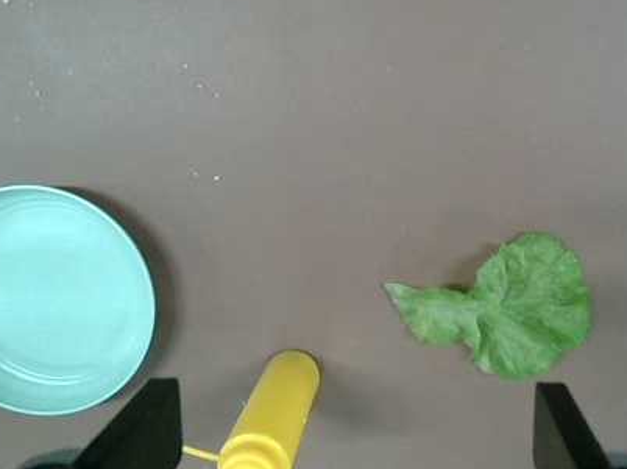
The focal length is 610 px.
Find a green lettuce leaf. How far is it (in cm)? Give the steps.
Pixel: (521, 315)
Opposite edges: (425, 342), (585, 284)
Apparent size = sqrt((585 - 425)^2 + (342 - 284)^2) = 170 px
Physical size: about 14.4 cm
Depth = focal length * physical size / apparent size = 610 * 14.4 / 170 = 51.7 cm
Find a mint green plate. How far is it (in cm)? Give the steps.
Pixel: (33, 284)
Opposite edges: (36, 186), (36, 413)
Apparent size = 413 - 186 = 227 px
Physical size: about 19.7 cm
Depth = focal length * physical size / apparent size = 610 * 19.7 / 227 = 52.9 cm
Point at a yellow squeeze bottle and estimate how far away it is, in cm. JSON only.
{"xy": [255, 458], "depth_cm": 38.0}
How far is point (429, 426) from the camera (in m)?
0.532
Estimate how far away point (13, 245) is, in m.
0.513
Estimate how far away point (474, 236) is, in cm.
51.0
